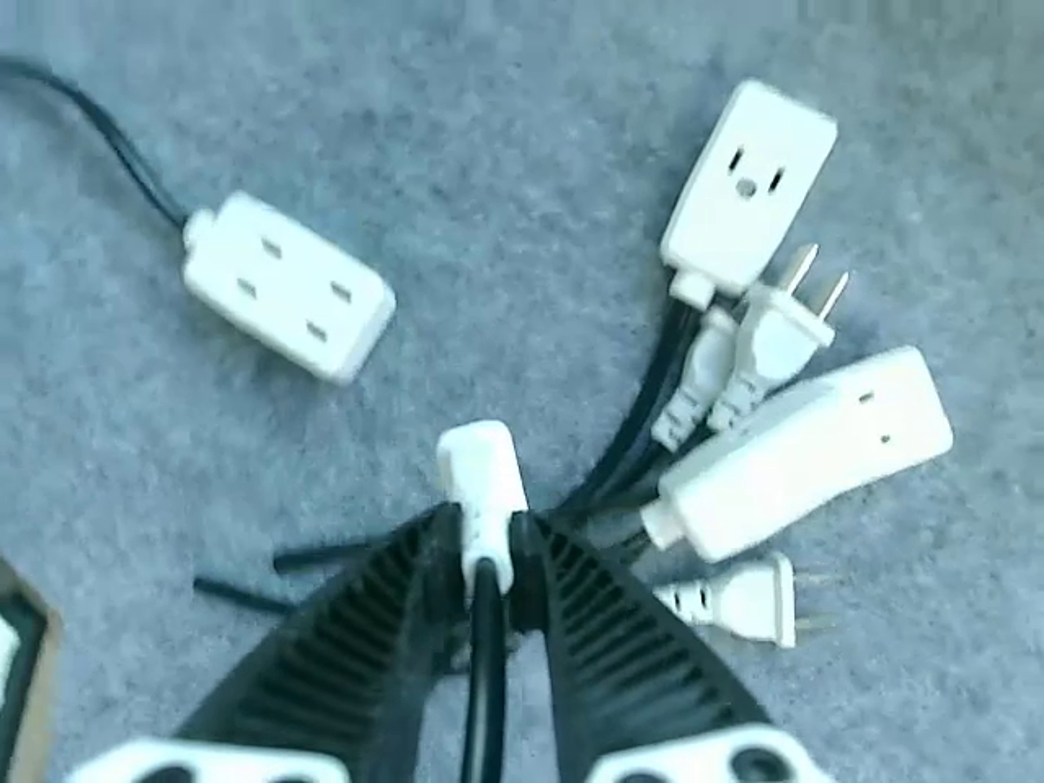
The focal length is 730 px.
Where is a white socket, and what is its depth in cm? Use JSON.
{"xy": [286, 286], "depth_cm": 18.9}
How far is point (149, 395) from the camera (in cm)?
20.5
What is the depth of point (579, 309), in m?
0.210
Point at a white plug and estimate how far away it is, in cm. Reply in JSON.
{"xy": [480, 480], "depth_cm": 13.5}
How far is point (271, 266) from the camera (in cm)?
18.9
